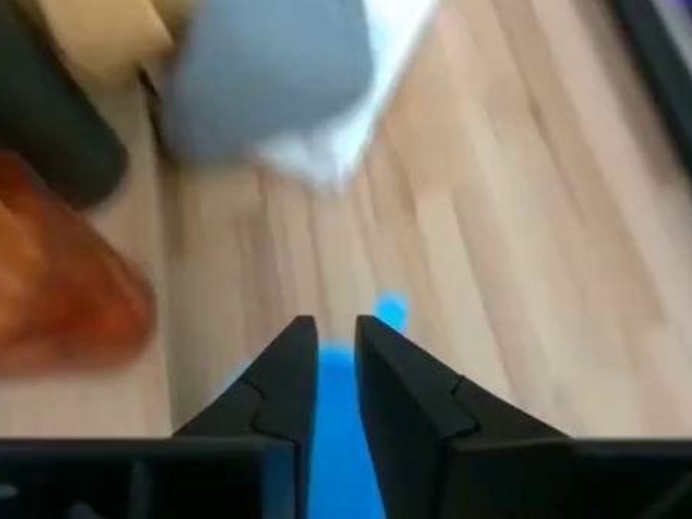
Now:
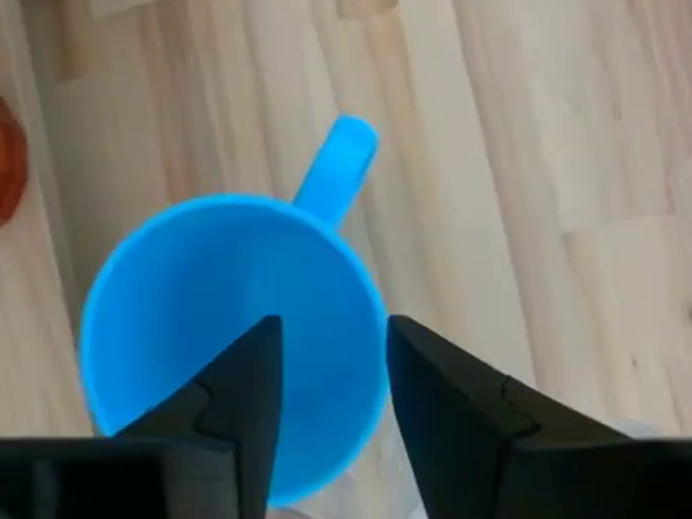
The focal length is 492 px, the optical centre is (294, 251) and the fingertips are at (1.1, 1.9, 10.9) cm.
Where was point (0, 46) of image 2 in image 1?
[147, 234]
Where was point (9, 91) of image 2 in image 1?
[149, 265]
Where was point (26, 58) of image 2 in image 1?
[160, 243]
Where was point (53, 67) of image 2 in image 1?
[172, 249]
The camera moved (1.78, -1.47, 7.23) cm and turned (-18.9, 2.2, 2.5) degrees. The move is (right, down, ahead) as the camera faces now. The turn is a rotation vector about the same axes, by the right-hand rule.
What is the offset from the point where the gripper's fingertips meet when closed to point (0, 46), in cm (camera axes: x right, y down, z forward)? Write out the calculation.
Match in image 1: (147, 234)
Lens distortion: small
With the camera's turn undone = (147, 234) rotated by (18.9, -2.2, -2.5) degrees = (111, 70)
Shift in x = 111 − 0 = 111 px
Pixels from centre = 111 − 294 = -183 px
Depth = (focal length × move right − pixels from centre × move ahead) ÷ shift = (492 × 1.78 − (-183) × 7.23) ÷ 111 = (875.76 − (-1323.09)) ÷ 111 = 2198.85 ÷ 111 = 19.8 cm
Right of the camera ≈ -12.0 cm
Down from the camera ≈ -8.4 cm
Offset = (right, down, depth) − fingertips = (-12.0, -8.4, 19.8) − (1.1, 1.9, 10.9) = (-13.1, -10.3, 8.9) cm
Would the fingertips close on that exact spot? no
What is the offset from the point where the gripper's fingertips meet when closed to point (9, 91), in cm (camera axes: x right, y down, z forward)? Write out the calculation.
Match in image 1: (149, 265)
Lens distortion: small
With the camera's turn undone = (149, 265) rotated by (18.9, -2.2, -2.5) degrees = (118, 105)
Shift in x = 118 − 9 = 109 px
Pixels from centre = 118 − 294 = -176 px
Depth = (focal length × move right − pixels from centre × move ahead) ÷ shift = (492 × 1.78 − (-176) × 7.23) ÷ 109 = (875.76 − (-1272.48)) ÷ 109 = 2148.24 ÷ 109 = 19.7 cm
Right of the camera ≈ -11.6 cm
Down from the camera ≈ -6.5 cm
Offset = (right, down, depth) − fingertips = (-11.6, -6.5, 19.7) − (1.1, 1.9, 10.9) = (-12.7, -8.4, 8.8) cm
Would the fingertips close on that exact spot? no
